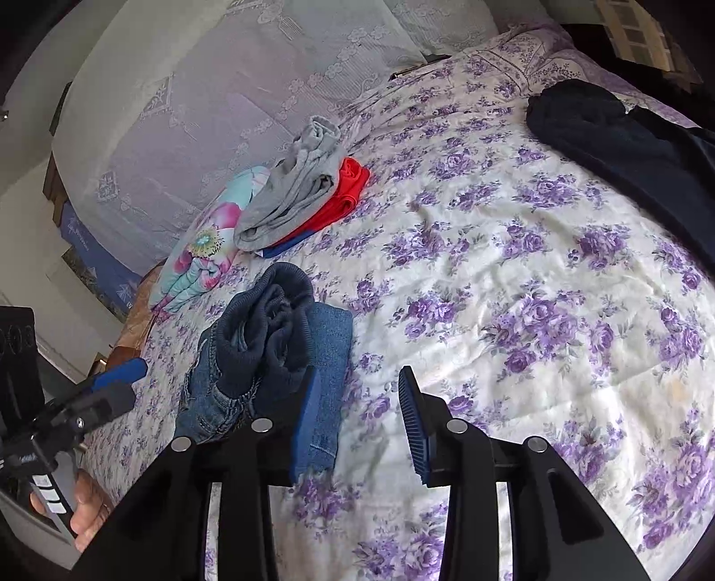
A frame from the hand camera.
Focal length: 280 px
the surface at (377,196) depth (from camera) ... 40 centimeters.
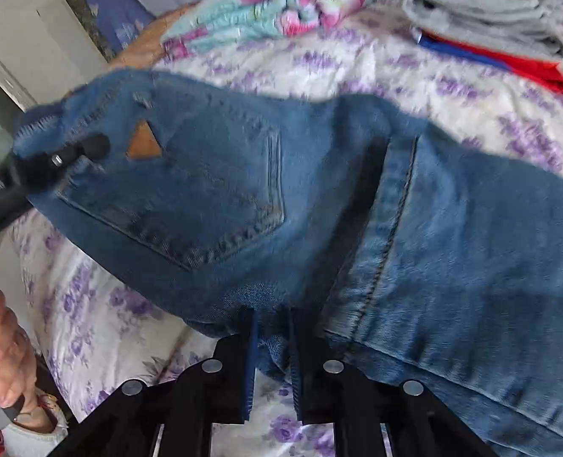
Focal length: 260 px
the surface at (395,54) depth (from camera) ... 24 centimeters.
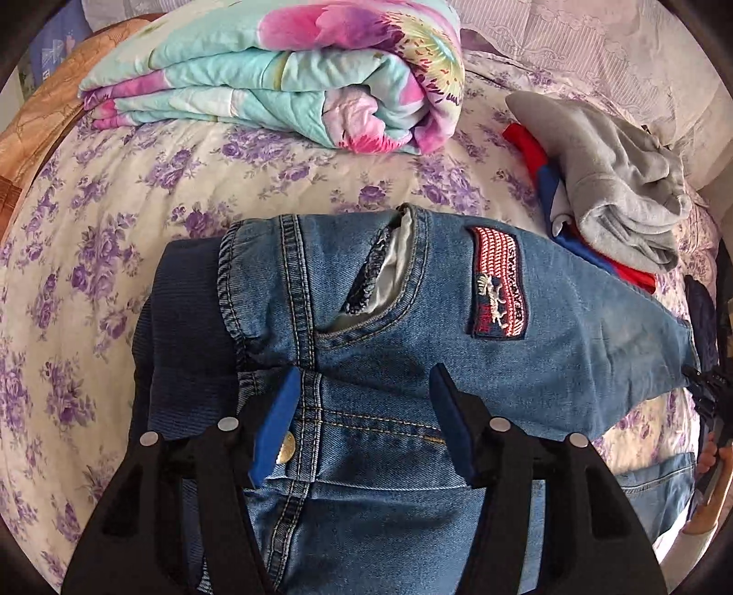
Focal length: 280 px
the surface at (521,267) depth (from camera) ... 14 centimeters.
